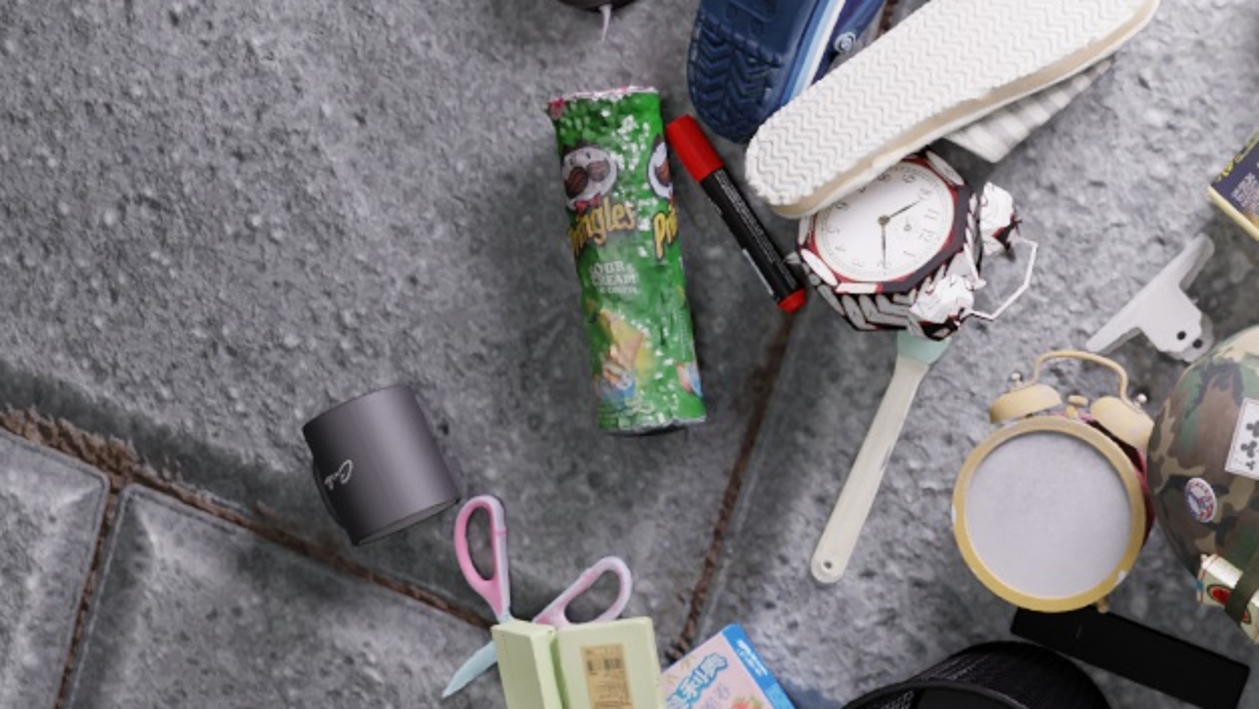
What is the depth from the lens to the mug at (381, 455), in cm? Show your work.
Edge pixels: (349, 399), (406, 529)
Real size across the line of sight ≈ 9.7 cm
Apparent size = √((406 − 349)² + (529 − 399)²) = 142 px
Focal length ≈ 1840 px
Distance from the camera = focal length × real size ÷ apparent size = 1840 × 9.7 ÷ 142 = 125.7 cm
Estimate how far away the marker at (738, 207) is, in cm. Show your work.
Edge pixels: (672, 119), (801, 308)
Real size across the line of sight ≈ 14.9 cm
Apparent size = √((801 − 672)² + (308 − 119)²) = 229 px
Distance from the camera = focal length × real size ÷ apparent size = 1840 × 14.9 ÷ 229 = 119.7 cm
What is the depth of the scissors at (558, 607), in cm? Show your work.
Edge pixels: (467, 500), (467, 687)
Real size across the line of sight ≈ 12.9 cm
Apparent size = 687 − 500 = 187 px
Distance from the camera = focal length × real size ÷ apparent size = 1840 × 12.9 ÷ 187 = 126.9 cm
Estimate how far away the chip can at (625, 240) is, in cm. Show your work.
Edge pixels: (601, 90), (656, 431)
Real size across the line of sight ≈ 22.4 cm
Apparent size = √((656 − 601)² + (431 − 90)²) = 345 px
Distance from the camera = focal length × real size ÷ apparent size = 1840 × 22.4 ÷ 345 = 119.5 cm
